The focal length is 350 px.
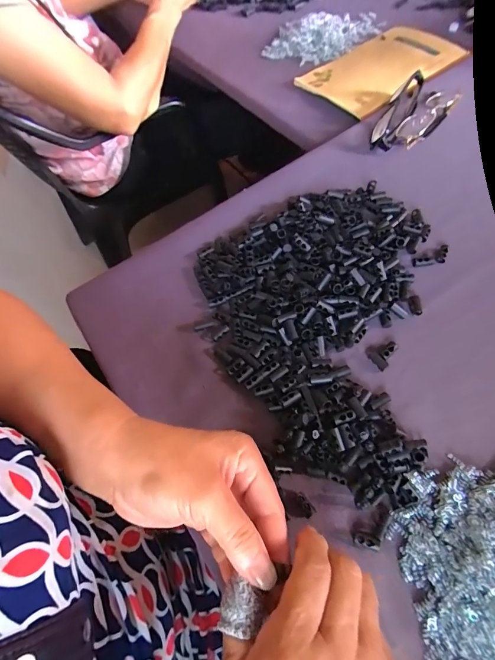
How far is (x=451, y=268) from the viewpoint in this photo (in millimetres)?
354

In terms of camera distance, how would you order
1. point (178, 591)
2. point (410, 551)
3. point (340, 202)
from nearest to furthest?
point (410, 551) → point (178, 591) → point (340, 202)

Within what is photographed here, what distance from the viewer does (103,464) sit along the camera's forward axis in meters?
0.204

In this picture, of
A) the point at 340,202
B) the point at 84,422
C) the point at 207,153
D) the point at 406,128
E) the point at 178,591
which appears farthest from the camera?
the point at 207,153

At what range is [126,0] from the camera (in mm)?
697

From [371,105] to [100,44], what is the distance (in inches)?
19.52

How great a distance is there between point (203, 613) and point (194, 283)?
0.306 m

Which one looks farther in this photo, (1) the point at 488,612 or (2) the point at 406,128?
(2) the point at 406,128

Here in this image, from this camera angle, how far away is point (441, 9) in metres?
0.620

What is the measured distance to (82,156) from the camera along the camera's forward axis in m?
0.653

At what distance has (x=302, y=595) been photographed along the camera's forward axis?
6.86 inches

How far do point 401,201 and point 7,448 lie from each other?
41.3cm

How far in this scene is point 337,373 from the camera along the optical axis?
307 millimetres

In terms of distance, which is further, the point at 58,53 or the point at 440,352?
the point at 58,53

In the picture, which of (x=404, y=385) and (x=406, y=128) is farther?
(x=406, y=128)

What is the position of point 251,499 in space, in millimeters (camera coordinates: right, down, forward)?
(2, 104, 217)

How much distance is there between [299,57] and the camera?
0.572 meters

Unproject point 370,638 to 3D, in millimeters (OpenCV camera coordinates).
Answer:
(61, 152, 174)

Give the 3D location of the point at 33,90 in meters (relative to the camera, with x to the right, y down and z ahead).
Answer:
(-0.292, -0.327, 0.482)

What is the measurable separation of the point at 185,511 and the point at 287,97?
58.9 cm

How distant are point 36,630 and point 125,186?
0.756 meters

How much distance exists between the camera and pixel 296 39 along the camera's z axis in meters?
0.589

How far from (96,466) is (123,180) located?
2.238ft
